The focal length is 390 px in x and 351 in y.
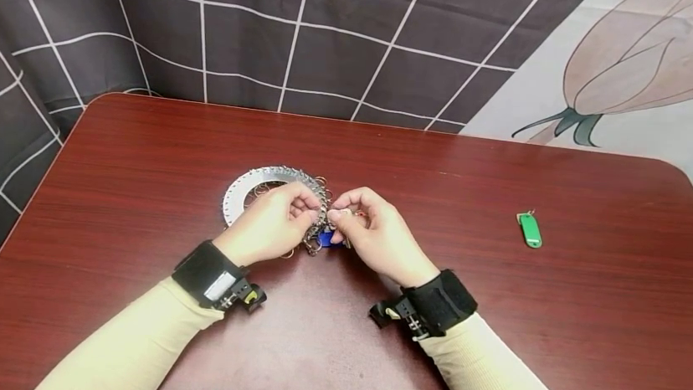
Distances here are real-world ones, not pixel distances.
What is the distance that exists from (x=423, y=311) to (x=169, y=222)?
1.099 feet

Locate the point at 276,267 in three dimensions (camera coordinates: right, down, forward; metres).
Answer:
(-0.092, 0.105, 0.507)

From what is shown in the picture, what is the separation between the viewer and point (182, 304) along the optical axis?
0.365 m

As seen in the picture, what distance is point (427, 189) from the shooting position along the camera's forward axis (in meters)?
0.618

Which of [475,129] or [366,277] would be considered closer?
[366,277]

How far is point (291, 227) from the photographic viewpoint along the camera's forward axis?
43.1 cm

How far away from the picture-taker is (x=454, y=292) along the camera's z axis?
1.373ft

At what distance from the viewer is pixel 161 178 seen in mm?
534

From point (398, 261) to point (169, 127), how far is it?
1.378 feet

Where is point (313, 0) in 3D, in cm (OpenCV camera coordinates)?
(-4.1, -26.3, 47.2)

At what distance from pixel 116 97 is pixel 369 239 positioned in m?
0.487

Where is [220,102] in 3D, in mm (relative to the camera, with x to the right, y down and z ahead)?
(-210, -172, 630)

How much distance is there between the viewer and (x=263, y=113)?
0.649 meters

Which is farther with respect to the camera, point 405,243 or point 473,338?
point 405,243

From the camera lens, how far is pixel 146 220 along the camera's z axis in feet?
1.622

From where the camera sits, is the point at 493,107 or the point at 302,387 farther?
the point at 493,107

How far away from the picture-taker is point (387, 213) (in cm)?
45.5

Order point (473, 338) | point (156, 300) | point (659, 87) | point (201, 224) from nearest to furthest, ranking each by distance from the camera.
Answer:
point (156, 300)
point (473, 338)
point (201, 224)
point (659, 87)

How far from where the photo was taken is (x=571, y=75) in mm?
576

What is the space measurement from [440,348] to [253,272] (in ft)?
0.773

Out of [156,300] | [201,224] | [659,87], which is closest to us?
[156,300]

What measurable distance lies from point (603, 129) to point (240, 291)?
0.623 meters

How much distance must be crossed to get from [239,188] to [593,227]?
0.517m
